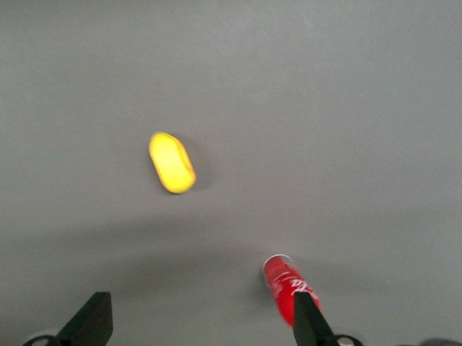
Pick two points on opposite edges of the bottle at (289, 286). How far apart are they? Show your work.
Actual size: about 4.8 cm
Edge pixels: (273, 297), (304, 278)
Size in pixels = sqrt((304 - 273)^2 + (297 - 278)^2) = 36 px
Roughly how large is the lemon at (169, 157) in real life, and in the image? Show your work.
Actual size: about 8.4 cm
Edge pixels: (158, 132), (184, 192)
Size in pixels = sqrt((184 - 158)^2 + (192 - 132)^2) = 65 px
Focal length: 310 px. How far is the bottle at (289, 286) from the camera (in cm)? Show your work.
Depth = focal length * actual size / size in pixels = 310 * 4.8 / 36 = 41.3 cm
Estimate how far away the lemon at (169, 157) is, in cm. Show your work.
Depth = focal length * actual size / size in pixels = 310 * 8.4 / 65 = 40.1 cm
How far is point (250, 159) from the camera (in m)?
0.450
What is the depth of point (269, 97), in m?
0.432
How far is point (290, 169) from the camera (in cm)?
45.9
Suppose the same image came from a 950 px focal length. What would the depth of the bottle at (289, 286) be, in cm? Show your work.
Depth = focal length * actual size / size in pixels = 950 * 4.8 / 36 = 126.7 cm
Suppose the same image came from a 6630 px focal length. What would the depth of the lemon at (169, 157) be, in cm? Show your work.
Depth = focal length * actual size / size in pixels = 6630 * 8.4 / 65 = 856.8 cm
